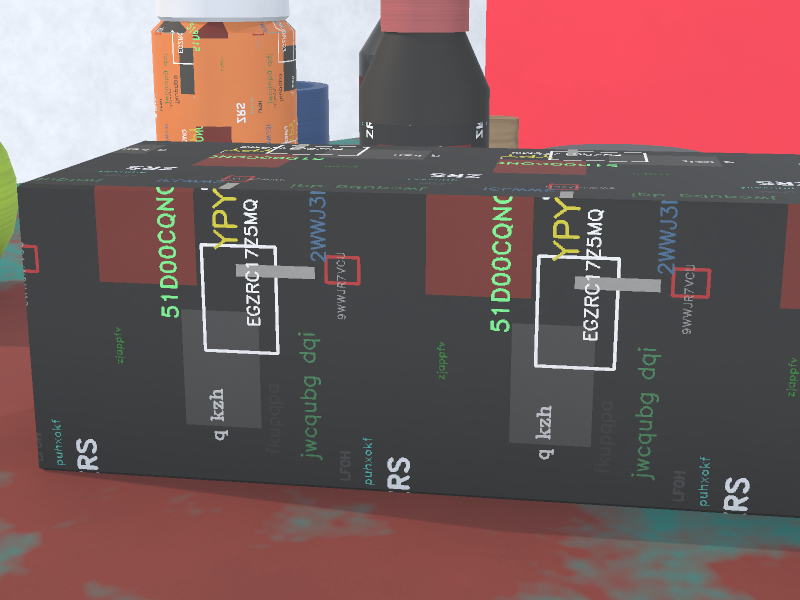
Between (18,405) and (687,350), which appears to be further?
(18,405)

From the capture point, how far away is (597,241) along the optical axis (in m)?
0.244

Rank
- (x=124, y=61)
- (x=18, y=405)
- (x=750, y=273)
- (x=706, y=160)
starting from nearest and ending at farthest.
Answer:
(x=750, y=273) → (x=706, y=160) → (x=18, y=405) → (x=124, y=61)

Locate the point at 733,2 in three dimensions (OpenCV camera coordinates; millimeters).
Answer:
(233, -208, 849)

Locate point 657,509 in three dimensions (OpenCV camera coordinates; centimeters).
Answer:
(5.5, 4.4, 25.7)

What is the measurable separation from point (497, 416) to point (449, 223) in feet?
0.140

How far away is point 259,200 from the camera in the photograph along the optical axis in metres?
0.253

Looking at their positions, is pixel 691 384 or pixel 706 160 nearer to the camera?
pixel 691 384

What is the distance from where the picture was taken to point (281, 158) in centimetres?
29.9

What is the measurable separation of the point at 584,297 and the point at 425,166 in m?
0.058

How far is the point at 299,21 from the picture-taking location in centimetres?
374.1

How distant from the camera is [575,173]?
0.904 feet

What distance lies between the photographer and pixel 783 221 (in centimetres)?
23.8

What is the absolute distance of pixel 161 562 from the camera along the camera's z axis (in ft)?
0.767

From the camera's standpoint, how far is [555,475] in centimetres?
25.8

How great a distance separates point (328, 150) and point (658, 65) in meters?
0.634

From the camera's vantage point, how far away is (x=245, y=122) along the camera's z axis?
58.5 cm

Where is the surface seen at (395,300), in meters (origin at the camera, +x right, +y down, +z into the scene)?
(-0.001, 0.000, 0.254)

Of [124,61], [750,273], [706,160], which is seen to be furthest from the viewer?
[124,61]

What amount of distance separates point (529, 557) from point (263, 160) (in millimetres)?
118

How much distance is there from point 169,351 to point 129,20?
342.8 cm

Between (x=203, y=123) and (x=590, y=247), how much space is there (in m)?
0.370

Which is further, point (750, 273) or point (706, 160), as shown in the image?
point (706, 160)
